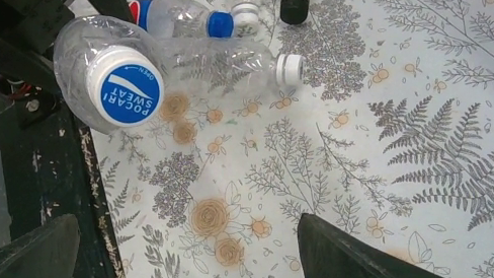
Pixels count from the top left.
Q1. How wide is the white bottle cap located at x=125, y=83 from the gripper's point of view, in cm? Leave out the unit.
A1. 3.2

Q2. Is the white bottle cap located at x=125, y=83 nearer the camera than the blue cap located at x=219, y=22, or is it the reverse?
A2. white bottle cap

